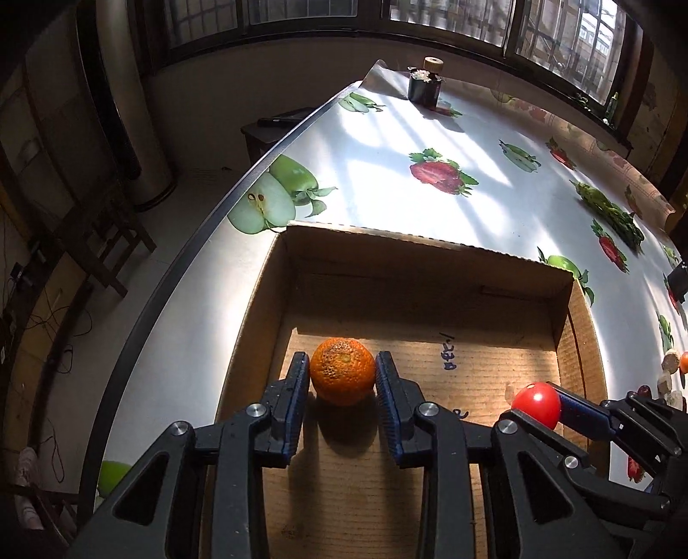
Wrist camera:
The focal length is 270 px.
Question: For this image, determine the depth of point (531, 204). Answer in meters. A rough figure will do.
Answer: Around 0.23 m

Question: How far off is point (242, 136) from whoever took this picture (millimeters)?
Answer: Around 1238 mm

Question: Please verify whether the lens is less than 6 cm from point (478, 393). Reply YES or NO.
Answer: NO

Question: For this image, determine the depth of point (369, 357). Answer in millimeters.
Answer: Around 116 mm

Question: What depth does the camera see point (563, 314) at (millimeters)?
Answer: Around 143 mm

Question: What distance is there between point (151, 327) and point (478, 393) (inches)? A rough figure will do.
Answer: Around 7 in

